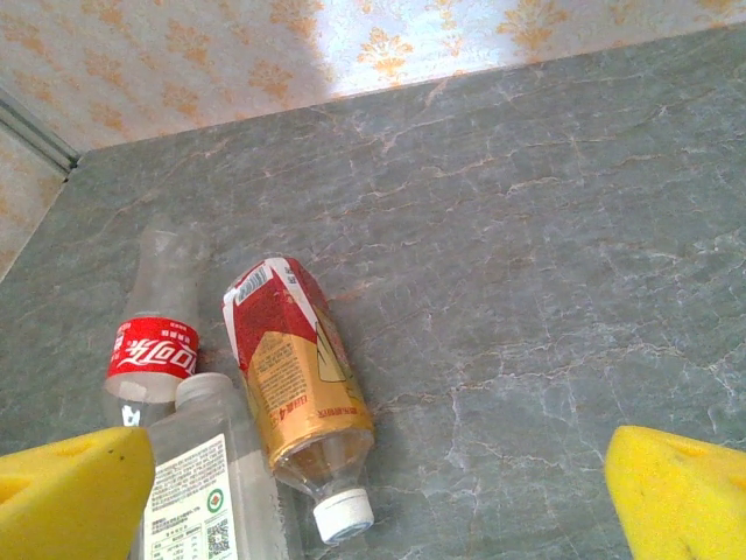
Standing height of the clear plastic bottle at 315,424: 0.066 metres
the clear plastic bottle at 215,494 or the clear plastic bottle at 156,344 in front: the clear plastic bottle at 215,494
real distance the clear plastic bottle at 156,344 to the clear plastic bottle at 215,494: 0.130 metres
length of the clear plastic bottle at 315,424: 0.181 metres
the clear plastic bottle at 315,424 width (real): 0.064 metres
